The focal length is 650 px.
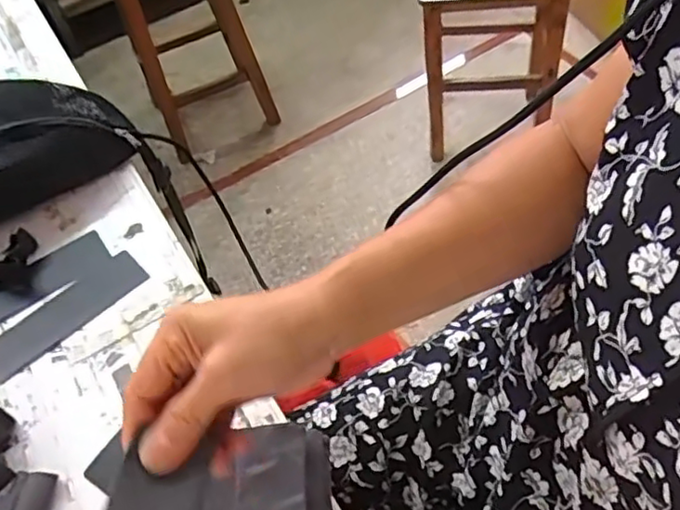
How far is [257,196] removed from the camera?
1694mm

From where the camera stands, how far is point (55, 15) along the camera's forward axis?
6.126ft

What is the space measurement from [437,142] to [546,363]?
1.30 metres

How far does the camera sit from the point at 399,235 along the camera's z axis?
1.269ft

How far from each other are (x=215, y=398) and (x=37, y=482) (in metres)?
0.25

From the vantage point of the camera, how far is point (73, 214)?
0.67 m

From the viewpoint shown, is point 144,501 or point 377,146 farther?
point 377,146

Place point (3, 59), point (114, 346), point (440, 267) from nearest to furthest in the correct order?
1. point (440, 267)
2. point (114, 346)
3. point (3, 59)

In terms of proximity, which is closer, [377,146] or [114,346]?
[114,346]

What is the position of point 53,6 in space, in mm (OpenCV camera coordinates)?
(-776, -678, 1867)

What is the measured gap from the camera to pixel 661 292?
265 millimetres

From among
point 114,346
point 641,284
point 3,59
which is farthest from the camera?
point 3,59

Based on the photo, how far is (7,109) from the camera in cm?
66.3

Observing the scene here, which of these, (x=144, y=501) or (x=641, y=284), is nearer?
(x=641, y=284)

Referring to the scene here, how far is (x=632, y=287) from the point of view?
28.1 cm

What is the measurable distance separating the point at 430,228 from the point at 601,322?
0.12 meters

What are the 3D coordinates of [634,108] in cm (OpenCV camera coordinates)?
(14.3, -7.1, 30.5)

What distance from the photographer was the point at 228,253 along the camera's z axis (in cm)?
159.3

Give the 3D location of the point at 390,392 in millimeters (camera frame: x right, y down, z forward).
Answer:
(47, 125, 584)

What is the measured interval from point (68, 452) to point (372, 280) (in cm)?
31.4

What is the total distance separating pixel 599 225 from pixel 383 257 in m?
0.12

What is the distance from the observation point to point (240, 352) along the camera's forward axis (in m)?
0.33

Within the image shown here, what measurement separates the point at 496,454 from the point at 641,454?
0.22 metres
